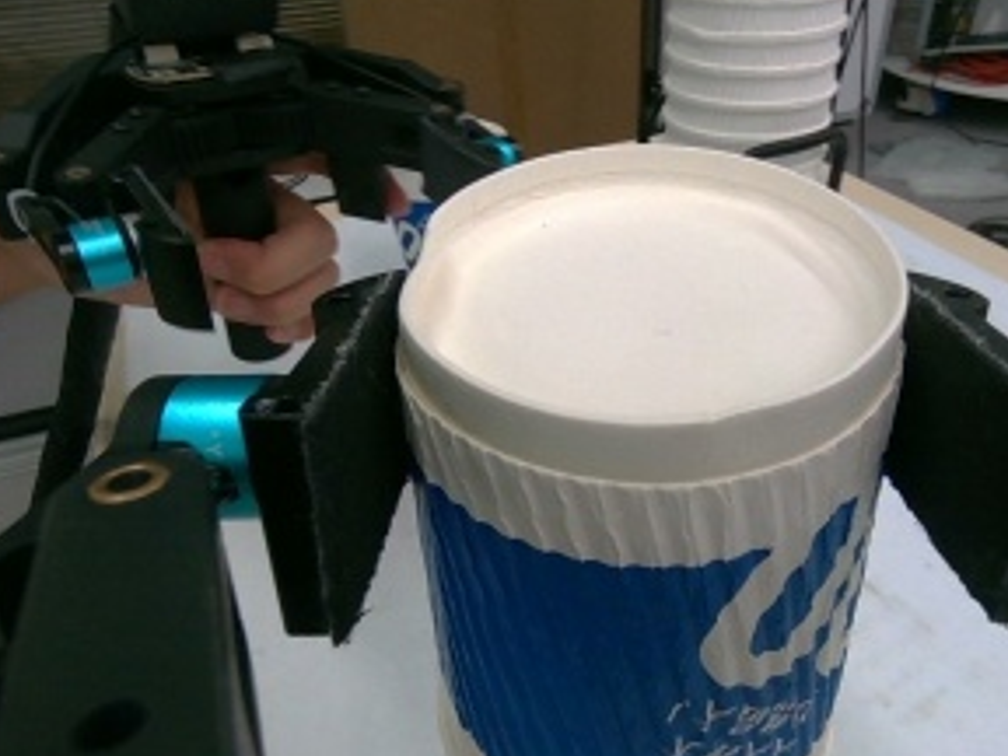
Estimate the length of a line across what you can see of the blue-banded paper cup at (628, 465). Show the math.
True size ~ 5.2 cm
Edges: (421, 465), (880, 465)
Size in the image = 880 - 421 = 459 px
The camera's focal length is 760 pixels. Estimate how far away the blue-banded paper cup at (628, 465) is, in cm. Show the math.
Distance from the camera = focal length * true size / size in the image = 760 * 5.2 / 459 = 8.6 cm
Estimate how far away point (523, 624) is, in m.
0.087
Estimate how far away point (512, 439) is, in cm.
7.5
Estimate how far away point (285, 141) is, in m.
0.231
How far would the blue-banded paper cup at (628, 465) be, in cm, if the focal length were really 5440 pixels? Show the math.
Distance from the camera = focal length * true size / size in the image = 5440 * 5.2 / 459 = 61.6 cm
